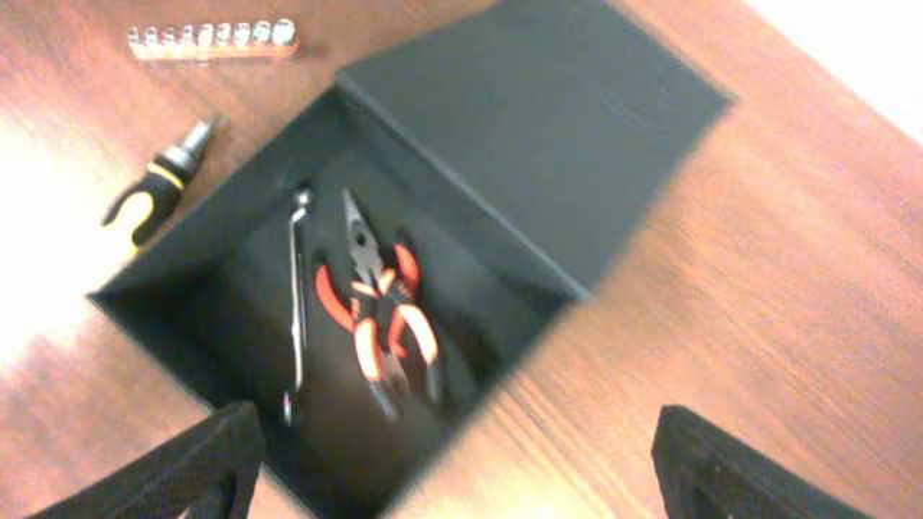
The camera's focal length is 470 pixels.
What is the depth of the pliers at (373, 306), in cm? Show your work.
Actual size ≈ 5.9 cm
Endpoints: (340, 325), (417, 282)
Size in pixels = √((417 − 340)² + (325 − 282)²) = 88 px
Depth = focal length × actual size / size in pixels = 470 × 5.9 / 88 = 31.5 cm
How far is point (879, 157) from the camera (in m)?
0.391
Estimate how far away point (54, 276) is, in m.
0.322
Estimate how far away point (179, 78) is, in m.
0.360
